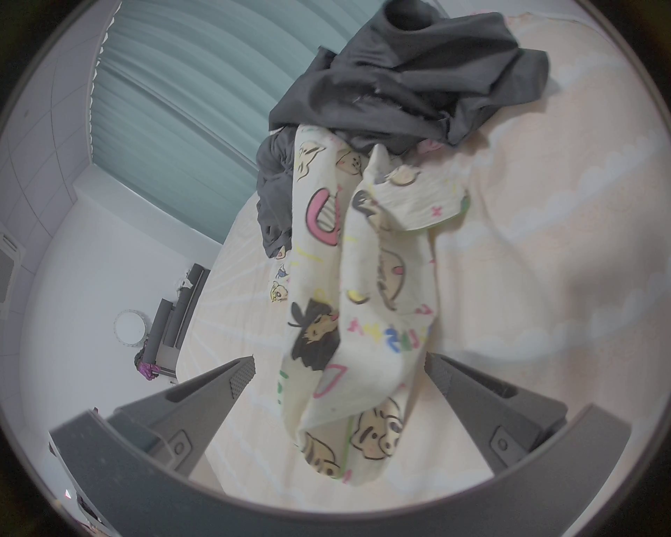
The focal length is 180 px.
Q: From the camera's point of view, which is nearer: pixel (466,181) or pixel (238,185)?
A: The nearer one is pixel (466,181).
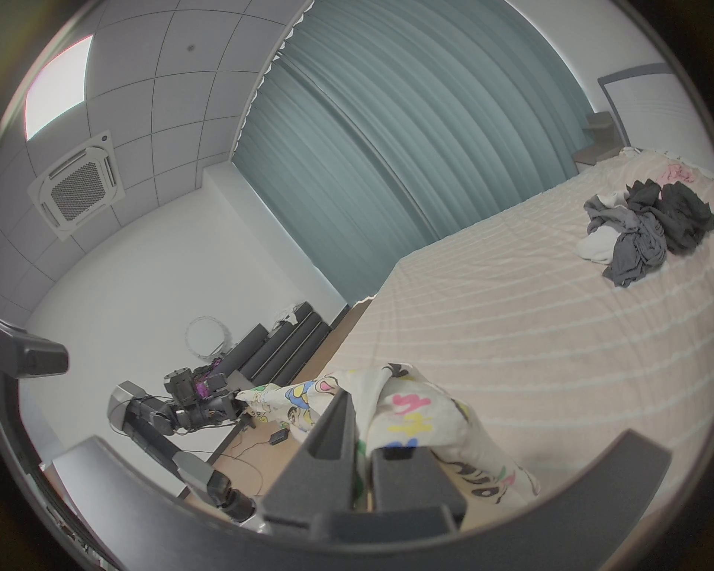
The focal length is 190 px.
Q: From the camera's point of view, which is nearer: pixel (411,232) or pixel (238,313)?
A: The nearer one is pixel (411,232).
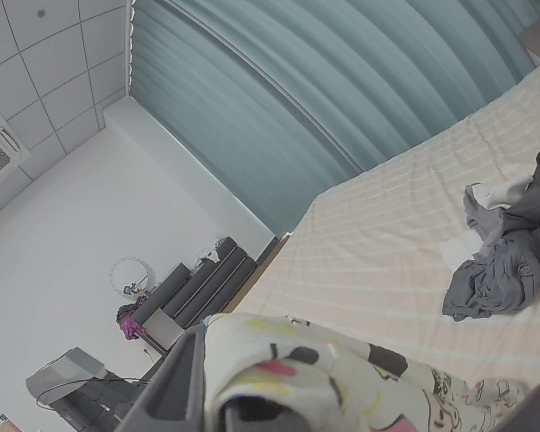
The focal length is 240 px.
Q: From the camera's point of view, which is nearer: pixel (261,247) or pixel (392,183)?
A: The nearer one is pixel (392,183).
